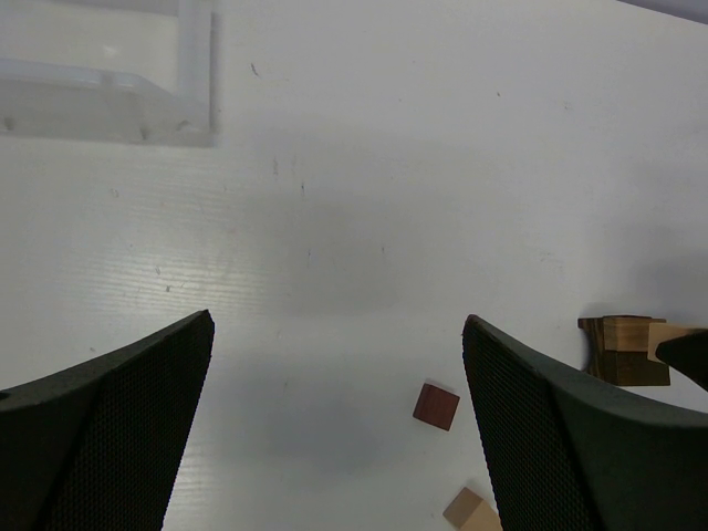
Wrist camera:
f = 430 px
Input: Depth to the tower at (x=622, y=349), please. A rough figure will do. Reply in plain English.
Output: Close to 15 inches.
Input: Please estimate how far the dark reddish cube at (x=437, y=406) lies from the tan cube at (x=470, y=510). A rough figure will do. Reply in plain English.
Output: It comes to 3 inches.
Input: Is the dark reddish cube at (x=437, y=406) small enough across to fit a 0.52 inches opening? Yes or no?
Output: no
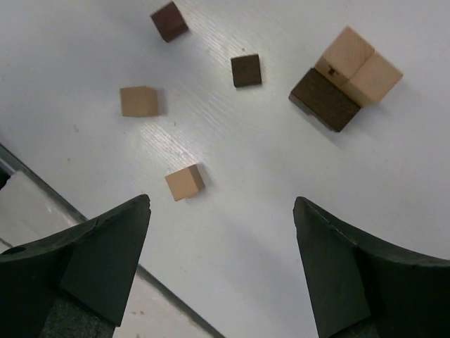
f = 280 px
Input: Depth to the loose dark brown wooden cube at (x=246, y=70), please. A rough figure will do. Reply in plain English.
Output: Close to 11 inches.
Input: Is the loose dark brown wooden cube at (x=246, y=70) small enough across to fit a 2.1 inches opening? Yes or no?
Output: yes
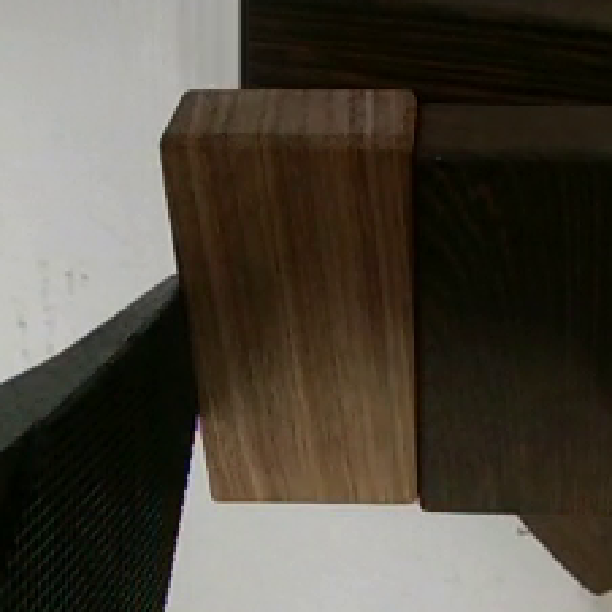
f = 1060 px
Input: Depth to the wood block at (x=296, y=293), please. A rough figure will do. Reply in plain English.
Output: Close to 5 inches.
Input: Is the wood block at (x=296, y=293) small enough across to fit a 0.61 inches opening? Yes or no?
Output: no
